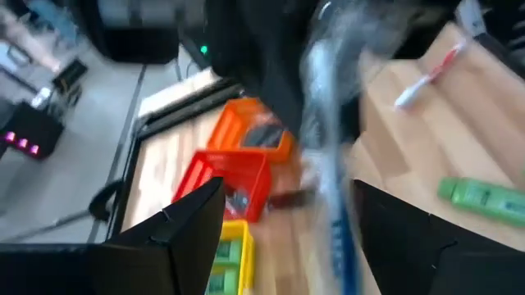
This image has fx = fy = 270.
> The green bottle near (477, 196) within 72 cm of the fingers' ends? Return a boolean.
true
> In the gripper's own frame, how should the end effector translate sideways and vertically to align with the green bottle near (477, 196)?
23.1 cm to the right and 9.6 cm down
